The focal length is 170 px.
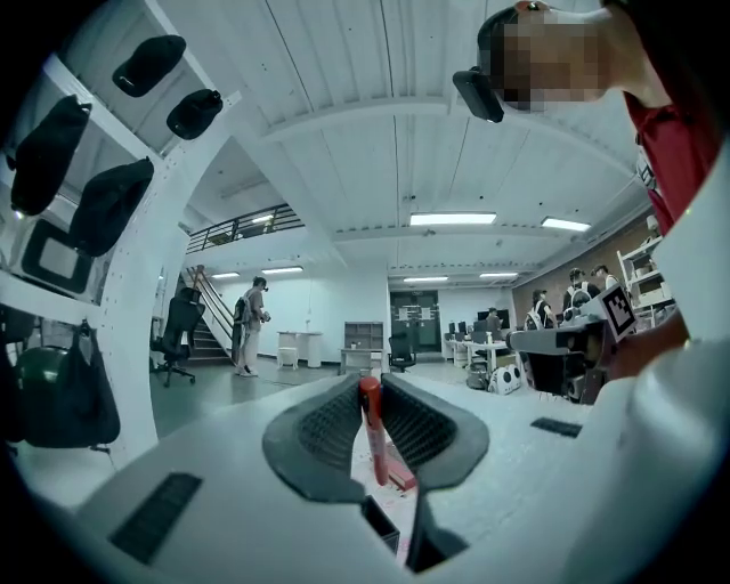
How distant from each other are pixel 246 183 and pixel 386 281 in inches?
160.38

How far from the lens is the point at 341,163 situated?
178.6cm

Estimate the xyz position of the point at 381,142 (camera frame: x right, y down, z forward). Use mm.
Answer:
(154, -1606, 1512)

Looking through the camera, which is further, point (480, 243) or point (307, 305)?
point (307, 305)

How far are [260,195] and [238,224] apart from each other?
49.11 inches

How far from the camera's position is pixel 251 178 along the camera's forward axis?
300.6 cm

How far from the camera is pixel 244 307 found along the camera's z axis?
8.600ft

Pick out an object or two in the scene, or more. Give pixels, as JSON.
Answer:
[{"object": "red marker", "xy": [373, 428]}]

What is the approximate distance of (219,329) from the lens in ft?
10.56

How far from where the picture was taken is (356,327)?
3.90m

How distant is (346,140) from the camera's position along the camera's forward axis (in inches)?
58.70

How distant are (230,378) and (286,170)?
2.97 metres

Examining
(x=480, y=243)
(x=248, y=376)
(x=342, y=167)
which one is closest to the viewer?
(x=342, y=167)

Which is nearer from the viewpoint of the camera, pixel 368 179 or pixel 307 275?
pixel 368 179

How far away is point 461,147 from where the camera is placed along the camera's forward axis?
4.829ft

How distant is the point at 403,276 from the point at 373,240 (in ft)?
6.83

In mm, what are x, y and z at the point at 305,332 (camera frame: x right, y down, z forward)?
(-1440, 965, 3814)

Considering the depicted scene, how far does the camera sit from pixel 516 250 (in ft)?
11.83
